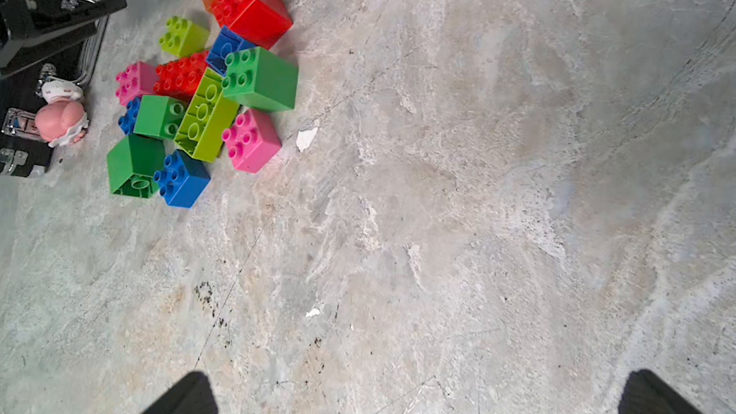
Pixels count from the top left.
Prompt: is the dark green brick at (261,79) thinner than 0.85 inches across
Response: no

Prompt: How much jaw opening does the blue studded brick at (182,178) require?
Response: approx. 1.6 inches

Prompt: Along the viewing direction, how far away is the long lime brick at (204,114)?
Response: approx. 13.6 inches

